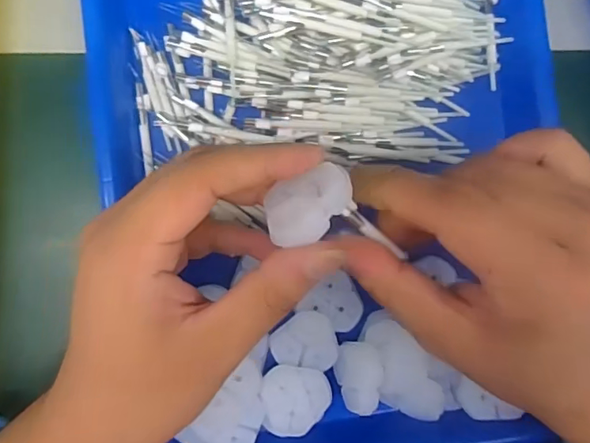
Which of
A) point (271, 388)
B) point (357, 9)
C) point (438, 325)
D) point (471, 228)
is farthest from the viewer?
point (271, 388)

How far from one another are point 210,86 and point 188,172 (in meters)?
0.106

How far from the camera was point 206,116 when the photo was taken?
0.280m

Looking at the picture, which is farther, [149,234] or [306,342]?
[306,342]

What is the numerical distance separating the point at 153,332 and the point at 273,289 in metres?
0.046

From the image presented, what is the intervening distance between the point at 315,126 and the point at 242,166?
0.097m

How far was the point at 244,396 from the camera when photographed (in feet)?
0.903

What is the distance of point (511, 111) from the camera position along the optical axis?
0.298m

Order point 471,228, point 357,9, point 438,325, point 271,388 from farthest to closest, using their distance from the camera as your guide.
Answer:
point 271,388
point 357,9
point 438,325
point 471,228

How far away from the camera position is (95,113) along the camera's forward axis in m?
0.259

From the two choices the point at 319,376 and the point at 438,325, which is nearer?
the point at 438,325

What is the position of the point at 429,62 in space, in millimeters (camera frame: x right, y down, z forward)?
(74, -88, 277)

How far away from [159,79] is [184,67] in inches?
0.62

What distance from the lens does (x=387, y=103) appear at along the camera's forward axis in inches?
10.95

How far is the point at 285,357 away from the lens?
28.7 cm

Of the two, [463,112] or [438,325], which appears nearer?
[438,325]

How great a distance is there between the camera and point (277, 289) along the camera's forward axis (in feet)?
0.610

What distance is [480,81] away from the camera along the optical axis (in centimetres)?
29.3

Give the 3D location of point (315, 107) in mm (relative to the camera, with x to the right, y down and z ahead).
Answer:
(11, -62, 273)

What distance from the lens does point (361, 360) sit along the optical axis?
0.280m

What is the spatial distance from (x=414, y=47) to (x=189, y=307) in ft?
0.574

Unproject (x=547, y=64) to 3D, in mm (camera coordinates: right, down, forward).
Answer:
(140, -87, 280)
